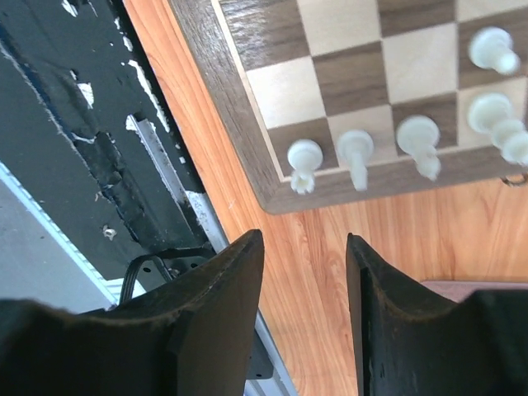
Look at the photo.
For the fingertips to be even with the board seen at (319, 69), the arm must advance 6.2 centimetres.
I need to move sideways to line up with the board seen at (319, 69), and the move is 0.7 centimetres right.
